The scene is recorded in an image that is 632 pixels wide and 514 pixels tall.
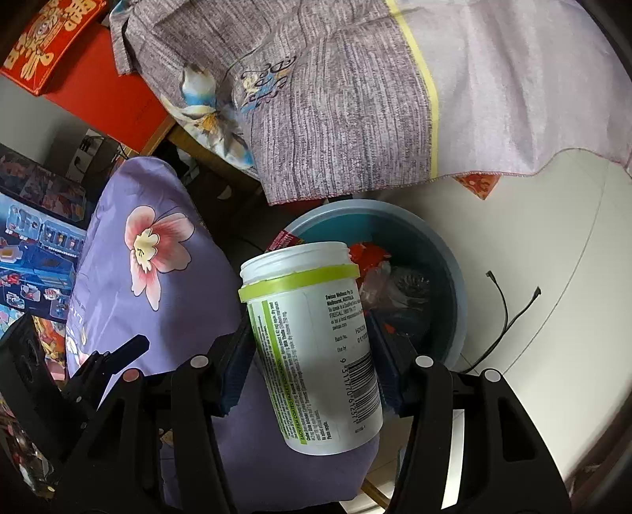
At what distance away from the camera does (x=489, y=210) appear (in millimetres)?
556

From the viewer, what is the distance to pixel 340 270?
0.092 metres

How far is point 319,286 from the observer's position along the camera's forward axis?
8.7 centimetres

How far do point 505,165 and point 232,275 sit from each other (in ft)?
1.310

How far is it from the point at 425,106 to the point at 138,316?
18.26 inches

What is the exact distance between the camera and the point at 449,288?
0.653 feet

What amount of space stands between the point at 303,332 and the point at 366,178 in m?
0.217

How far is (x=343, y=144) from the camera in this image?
0.823ft

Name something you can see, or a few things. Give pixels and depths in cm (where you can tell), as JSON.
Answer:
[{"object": "pale floor", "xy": [533, 245]}, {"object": "white bottle", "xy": [316, 348], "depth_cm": 8.3}]

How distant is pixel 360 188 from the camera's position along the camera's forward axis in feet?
0.878

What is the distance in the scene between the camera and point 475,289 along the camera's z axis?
529mm

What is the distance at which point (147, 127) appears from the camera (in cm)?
43.1

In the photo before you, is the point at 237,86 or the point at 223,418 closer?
the point at 223,418

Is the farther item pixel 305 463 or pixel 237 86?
pixel 237 86

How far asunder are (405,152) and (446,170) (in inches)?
2.77

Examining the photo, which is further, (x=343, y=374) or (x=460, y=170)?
(x=460, y=170)

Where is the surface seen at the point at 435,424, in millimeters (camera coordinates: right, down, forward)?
(32, 44, 46)

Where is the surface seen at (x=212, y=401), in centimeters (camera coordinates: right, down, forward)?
(-3.1, 4.5, 6.1)
